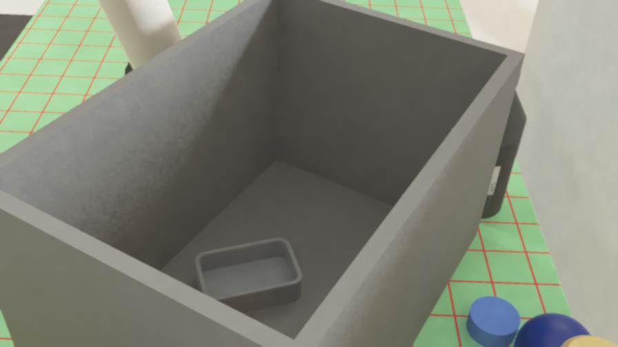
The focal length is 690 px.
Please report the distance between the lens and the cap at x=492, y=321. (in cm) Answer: approx. 62.3cm
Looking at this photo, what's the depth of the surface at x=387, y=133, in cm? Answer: approx. 71.4cm
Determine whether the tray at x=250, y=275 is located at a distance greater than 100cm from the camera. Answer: no
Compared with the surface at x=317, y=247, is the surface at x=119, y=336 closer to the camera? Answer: yes
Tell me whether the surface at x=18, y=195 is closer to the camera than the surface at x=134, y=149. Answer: yes
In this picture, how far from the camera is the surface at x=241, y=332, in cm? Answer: approx. 35.8cm
